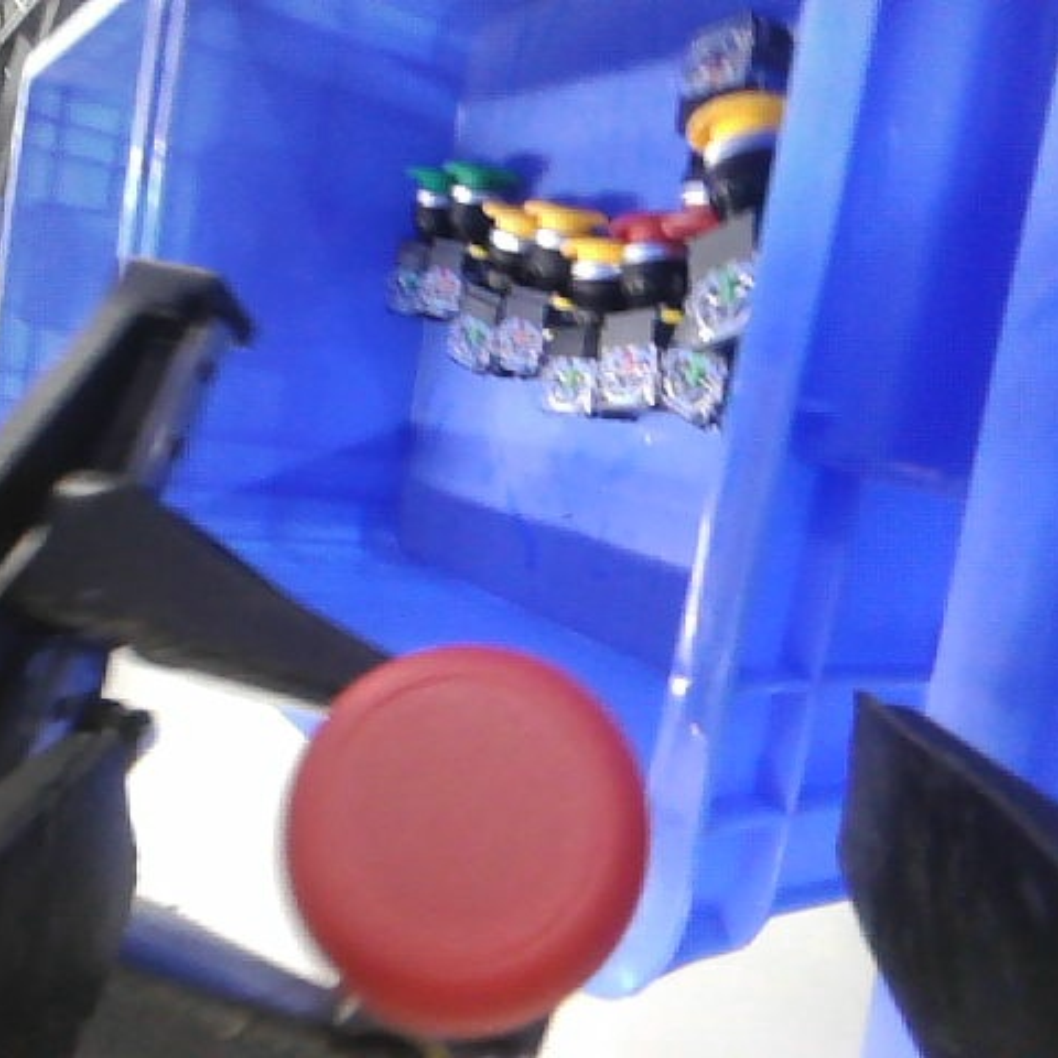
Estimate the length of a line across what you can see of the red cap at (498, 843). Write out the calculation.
Actual size ≈ 3.4 cm
Endpoints: (287, 843), (644, 843)
Size in the image = 644 - 287 = 357 px
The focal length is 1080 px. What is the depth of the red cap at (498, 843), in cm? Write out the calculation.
Depth = focal length * actual size / size in the image = 1080 * 3.4 / 357 = 10.3 cm
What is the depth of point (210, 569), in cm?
15.1
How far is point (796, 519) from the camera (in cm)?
19.5
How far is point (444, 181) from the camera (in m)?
0.537
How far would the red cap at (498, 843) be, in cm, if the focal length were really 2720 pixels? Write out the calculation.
Depth = focal length * actual size / size in the image = 2720 * 3.4 / 357 = 25.9 cm
